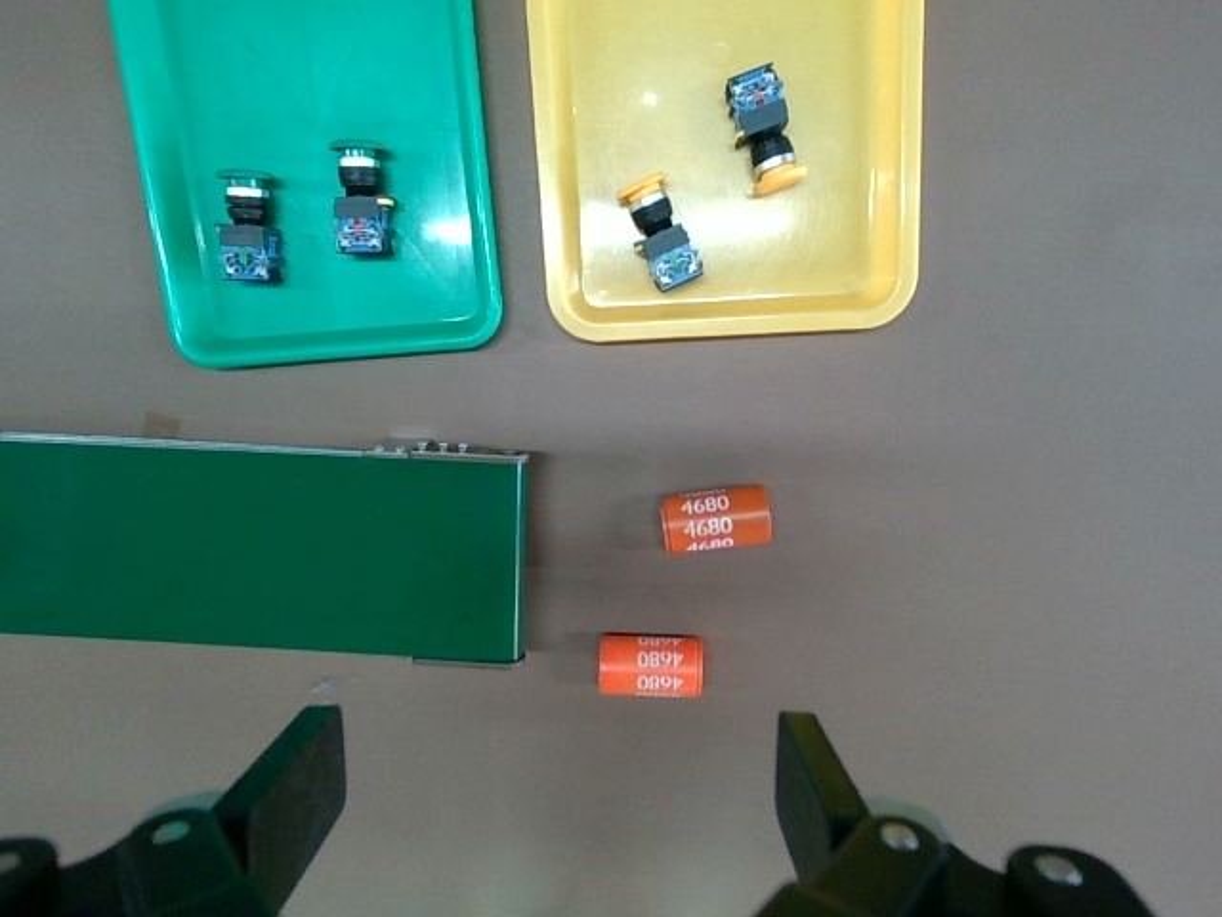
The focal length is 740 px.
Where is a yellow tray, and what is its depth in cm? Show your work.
Location: (816, 256)
Opposite edges: (539, 170), (919, 170)
Span in pixels = 919 - 539 = 380 px
Actual span ≈ 26.6 cm
Distance = focal length · actual span / span in pixels = 740 · 26.6 / 380 = 51.8 cm
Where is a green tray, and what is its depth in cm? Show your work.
Location: (235, 85)
Opposite edges: (145, 189), (485, 155)
Span in pixels = √((485 - 145)² + (189 - 155)²) = 342 px
Actual span ≈ 25.1 cm
Distance = focal length · actual span / span in pixels = 740 · 25.1 / 342 = 54.3 cm
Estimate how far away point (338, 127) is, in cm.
54.0
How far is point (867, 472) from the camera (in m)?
0.575
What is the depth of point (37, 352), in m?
0.581
